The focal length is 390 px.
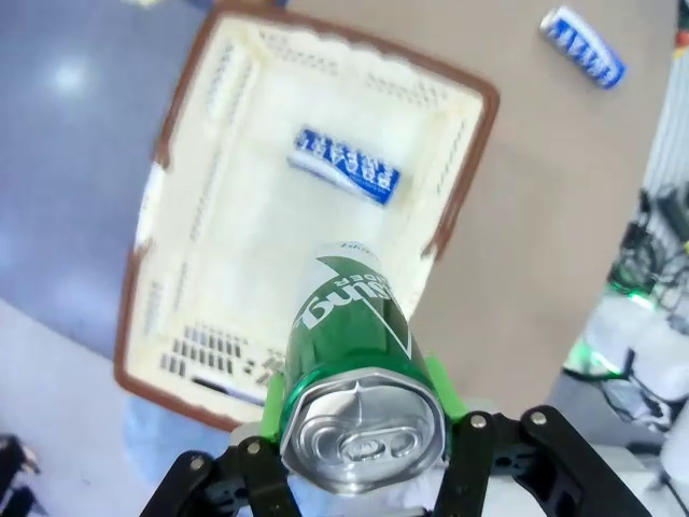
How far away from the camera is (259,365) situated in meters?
0.466

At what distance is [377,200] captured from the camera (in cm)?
45.0

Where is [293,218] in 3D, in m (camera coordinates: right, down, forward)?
(-0.076, -0.079, 0.499)

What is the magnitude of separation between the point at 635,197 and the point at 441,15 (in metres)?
0.406

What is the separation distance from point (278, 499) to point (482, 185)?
1.604 feet

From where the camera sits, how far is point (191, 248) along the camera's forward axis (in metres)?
0.445

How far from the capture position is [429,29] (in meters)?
0.435

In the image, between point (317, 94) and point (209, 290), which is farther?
point (209, 290)

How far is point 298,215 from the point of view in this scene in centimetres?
49.8

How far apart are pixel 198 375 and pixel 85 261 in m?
0.651

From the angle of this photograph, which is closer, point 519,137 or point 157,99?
point 519,137

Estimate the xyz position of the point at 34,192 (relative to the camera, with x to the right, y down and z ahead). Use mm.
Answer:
(-801, -219, 735)

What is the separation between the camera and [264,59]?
0.416 m

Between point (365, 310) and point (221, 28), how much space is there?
288 millimetres

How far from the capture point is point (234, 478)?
90mm

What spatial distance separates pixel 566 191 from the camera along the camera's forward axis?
49.5 cm

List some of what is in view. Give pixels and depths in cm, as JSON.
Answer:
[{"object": "Shopping basket", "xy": [173, 141], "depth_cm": 29.0}, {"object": "blue can", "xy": [347, 166], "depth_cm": 43.6}, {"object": "green can", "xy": [357, 357], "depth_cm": 11.0}]

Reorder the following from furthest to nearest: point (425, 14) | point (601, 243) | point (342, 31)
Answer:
point (601, 243), point (425, 14), point (342, 31)
